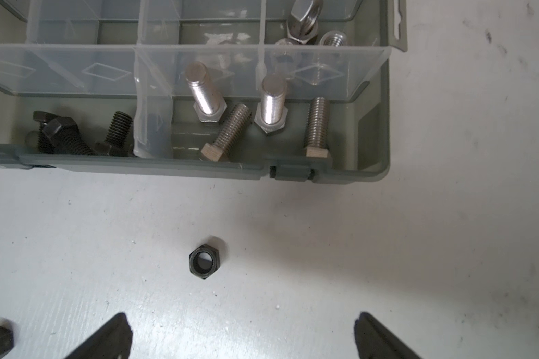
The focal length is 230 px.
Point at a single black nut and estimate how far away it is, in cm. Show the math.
Position in the image: (207, 260)
Opposite edges: (191, 272), (217, 250)
Size in the image = √((217 − 191)² + (272 − 250)²) = 34 px
Actual size ≈ 2.4 cm
Distance = focal length × actual size ÷ size in the image = 230 × 2.4 ÷ 34 = 16.2 cm
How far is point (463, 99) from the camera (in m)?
0.179
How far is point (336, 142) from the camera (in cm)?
18.0
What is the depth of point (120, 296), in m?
0.178
